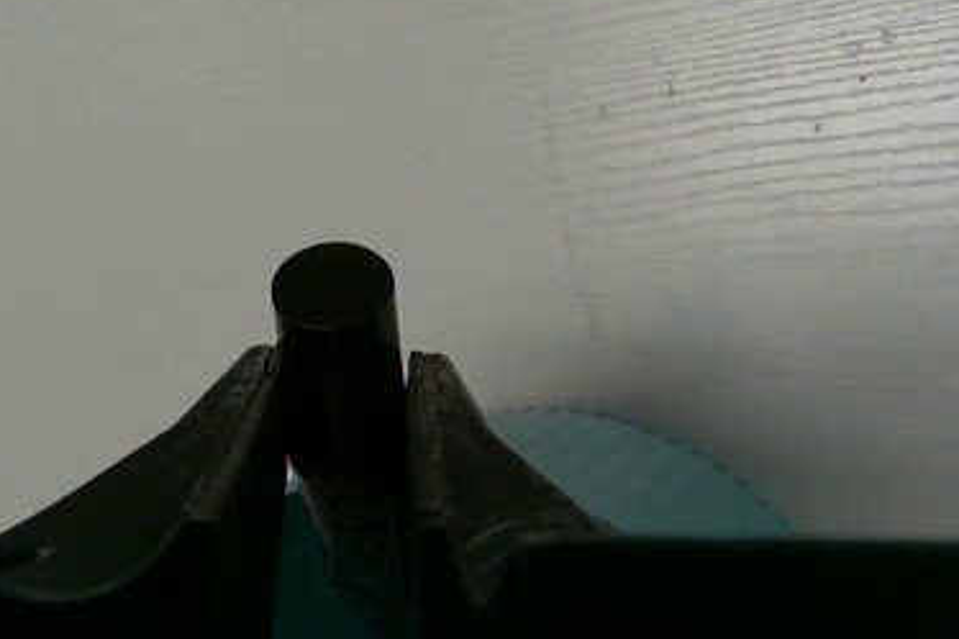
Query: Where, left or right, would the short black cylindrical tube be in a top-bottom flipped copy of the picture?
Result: left
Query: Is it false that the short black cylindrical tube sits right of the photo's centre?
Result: yes
